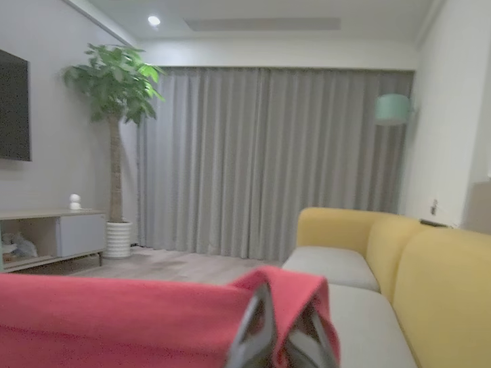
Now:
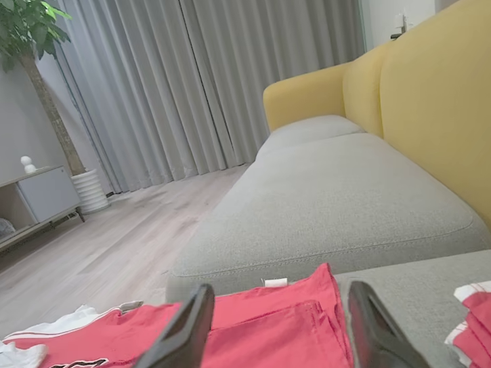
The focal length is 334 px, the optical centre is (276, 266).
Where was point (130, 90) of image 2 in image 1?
[189, 168]
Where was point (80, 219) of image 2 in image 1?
[98, 262]
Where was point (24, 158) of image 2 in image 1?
[74, 196]
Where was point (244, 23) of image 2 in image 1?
[303, 150]
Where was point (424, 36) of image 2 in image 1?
[446, 250]
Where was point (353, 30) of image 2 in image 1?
[392, 184]
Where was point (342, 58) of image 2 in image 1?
[376, 203]
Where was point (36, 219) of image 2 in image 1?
[60, 252]
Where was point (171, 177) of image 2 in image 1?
[194, 249]
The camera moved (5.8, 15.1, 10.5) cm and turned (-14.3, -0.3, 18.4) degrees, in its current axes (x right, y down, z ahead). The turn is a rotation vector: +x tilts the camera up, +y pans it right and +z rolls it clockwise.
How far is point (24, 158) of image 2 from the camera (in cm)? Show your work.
Match in image 1: (74, 196)
Lens distortion: too large to triangulate
Depth by eye ≈ 256.4 cm
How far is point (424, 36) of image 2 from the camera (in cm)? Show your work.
Match in image 1: (446, 250)
Lens distortion: too large to triangulate
Depth by eye ≈ 83.2 cm
